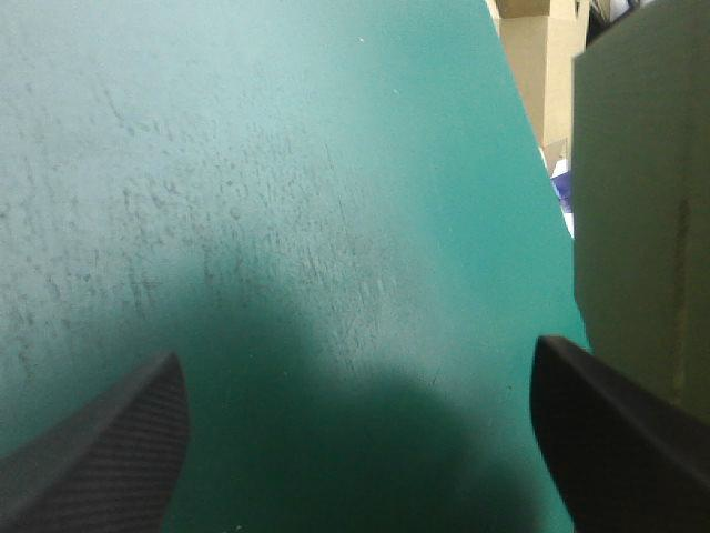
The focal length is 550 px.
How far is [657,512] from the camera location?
0.075m

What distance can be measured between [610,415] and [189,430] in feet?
0.276

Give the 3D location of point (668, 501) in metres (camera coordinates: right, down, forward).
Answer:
(0.041, 0.034, 0.072)

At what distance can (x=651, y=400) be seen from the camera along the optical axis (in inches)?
3.48

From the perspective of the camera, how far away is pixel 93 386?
10.9 centimetres

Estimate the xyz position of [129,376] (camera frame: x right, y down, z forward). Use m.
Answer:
(-0.041, 0.026, 0.104)

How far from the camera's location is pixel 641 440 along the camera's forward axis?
79mm

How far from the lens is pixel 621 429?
84 millimetres

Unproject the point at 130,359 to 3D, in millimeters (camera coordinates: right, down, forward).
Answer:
(-46, 25, 114)

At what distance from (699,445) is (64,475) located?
85mm

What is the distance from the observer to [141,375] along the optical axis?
103 mm

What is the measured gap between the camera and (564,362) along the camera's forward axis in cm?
10.3

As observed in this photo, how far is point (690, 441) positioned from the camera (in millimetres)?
76

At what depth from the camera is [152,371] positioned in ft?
0.343
